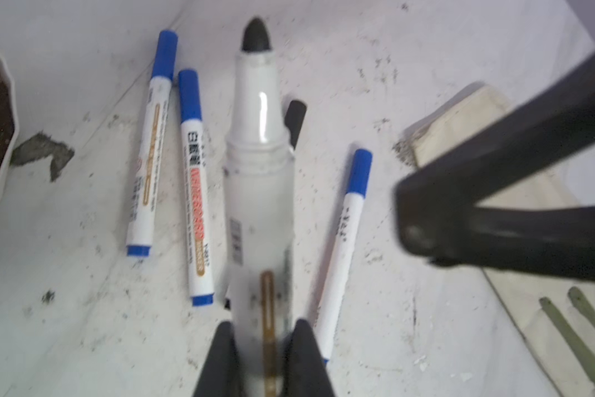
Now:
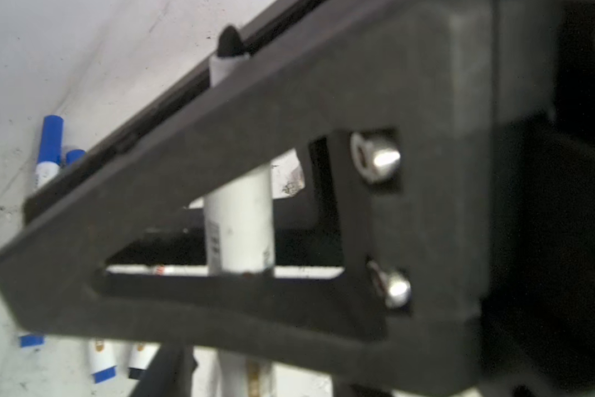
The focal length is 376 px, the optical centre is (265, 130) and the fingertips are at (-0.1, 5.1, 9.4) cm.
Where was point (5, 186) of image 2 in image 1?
[120, 95]
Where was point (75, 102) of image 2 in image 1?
[189, 20]
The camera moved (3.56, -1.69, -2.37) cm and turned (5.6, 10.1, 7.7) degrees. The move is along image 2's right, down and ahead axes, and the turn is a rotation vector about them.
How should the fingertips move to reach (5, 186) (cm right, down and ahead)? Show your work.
Match in image 1: (120, 95)
Lens distortion: small
With the camera's turn undone = (120, 95) rotated by (-5.6, -10.1, -7.7) degrees = (37, 157)
Parallax in x = 37 - 5 = 32 px
Pixels from centre = 37 - 265 = -228 px
Depth = (focal length × move right - pixels from centre × move ahead) / parallax = (376 × 3.56 - (-228) × (-2.37)) / 32 = (1338.56 - 540.36) / 32 = 798.2 / 32 = 24.9 cm
Right of the camera ≈ -17.1 cm
Down from the camera ≈ 3.4 cm
Offset = (right, down, depth) - fingertips = (-17.1, 3.4, 24.9) - (-0.1, 5.1, 9.4) = (-17.0, -1.7, 15.5) cm
Is that point where the fingertips would close? no
